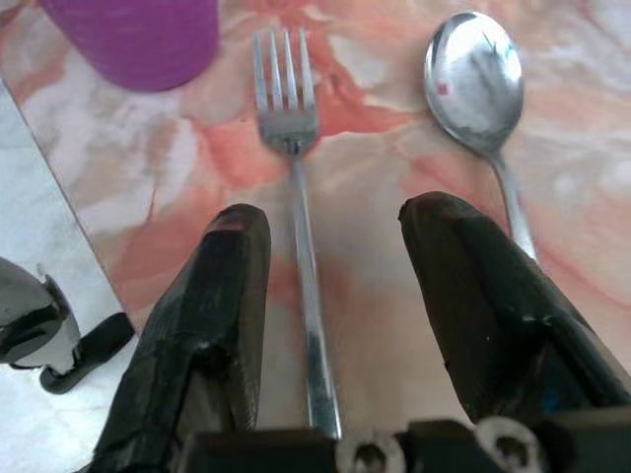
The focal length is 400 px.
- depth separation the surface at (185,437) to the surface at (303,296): 0.064 meters
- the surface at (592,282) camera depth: 0.132 meters
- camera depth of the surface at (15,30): 0.187 meters
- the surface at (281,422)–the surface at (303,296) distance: 0.036 meters
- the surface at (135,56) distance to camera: 0.143 meters
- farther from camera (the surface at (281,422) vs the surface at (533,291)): the surface at (281,422)
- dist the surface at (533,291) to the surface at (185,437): 0.059 meters
